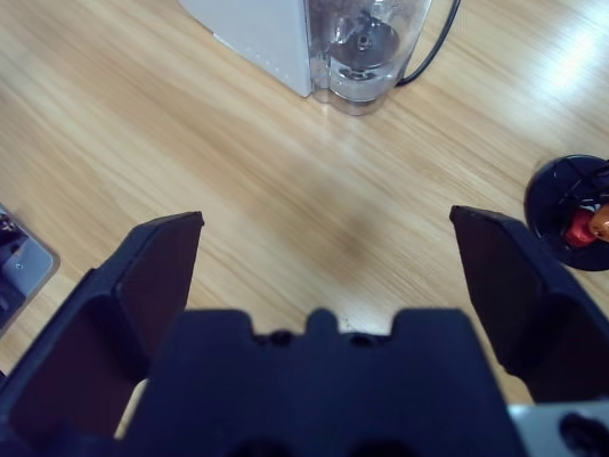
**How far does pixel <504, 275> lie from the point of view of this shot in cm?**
about 8.7 cm

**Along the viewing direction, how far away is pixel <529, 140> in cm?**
about 32.4 cm

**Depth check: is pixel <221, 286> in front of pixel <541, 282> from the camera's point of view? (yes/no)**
no

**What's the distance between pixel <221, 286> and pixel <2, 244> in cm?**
about 20.0 cm

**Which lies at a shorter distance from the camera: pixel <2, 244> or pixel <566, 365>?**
pixel <566, 365>

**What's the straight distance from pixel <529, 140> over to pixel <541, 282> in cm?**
about 32.0 cm

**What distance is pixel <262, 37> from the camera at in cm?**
about 29.8 cm

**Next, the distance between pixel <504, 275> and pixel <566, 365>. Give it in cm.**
about 2.5 cm

